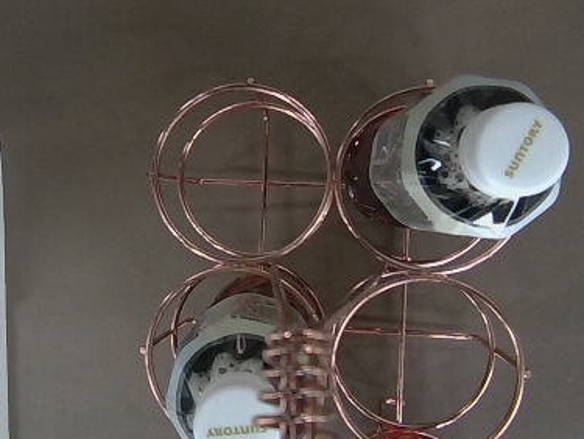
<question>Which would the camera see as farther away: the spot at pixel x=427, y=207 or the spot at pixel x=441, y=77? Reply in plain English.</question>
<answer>The spot at pixel x=441, y=77 is further away.</answer>
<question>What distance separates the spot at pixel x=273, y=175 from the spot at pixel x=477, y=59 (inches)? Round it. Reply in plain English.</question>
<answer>Straight line: 6 inches.</answer>
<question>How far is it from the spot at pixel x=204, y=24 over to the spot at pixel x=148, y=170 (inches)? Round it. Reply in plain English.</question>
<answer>About 4 inches apart.</answer>
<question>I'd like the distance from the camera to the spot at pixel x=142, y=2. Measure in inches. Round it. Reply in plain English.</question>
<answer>Approximately 19 inches.</answer>
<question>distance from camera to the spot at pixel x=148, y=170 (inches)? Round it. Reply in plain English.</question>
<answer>Estimated at 19 inches.</answer>
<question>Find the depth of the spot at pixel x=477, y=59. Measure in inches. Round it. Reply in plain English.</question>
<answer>Roughly 17 inches.</answer>
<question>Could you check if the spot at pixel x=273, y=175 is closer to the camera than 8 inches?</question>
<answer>no</answer>
